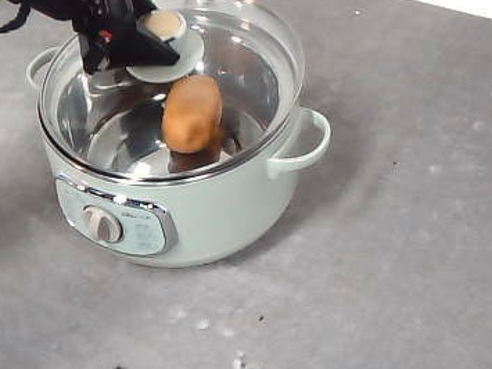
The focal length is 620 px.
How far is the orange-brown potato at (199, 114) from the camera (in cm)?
59.7
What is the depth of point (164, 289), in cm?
59.9
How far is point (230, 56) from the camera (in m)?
0.60
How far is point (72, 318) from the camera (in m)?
0.59
